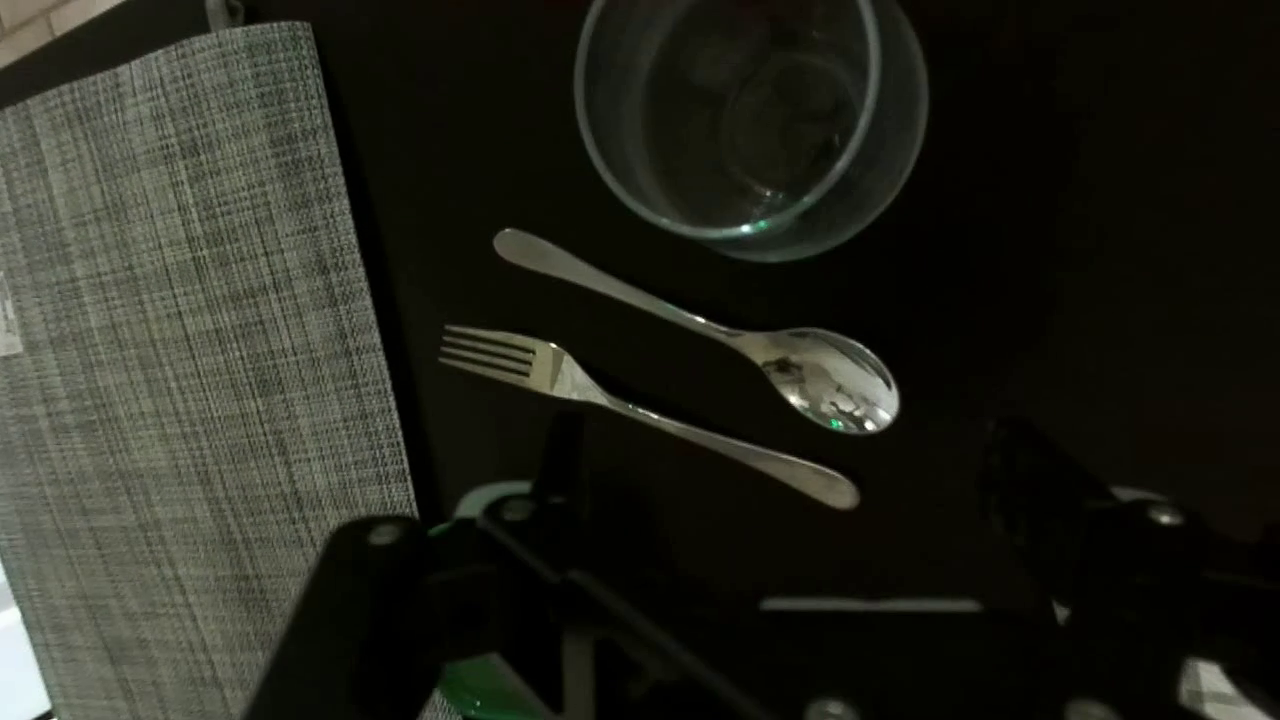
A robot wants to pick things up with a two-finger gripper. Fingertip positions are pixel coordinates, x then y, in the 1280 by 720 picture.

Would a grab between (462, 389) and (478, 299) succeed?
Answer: Yes

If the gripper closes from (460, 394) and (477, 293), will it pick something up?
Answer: Yes

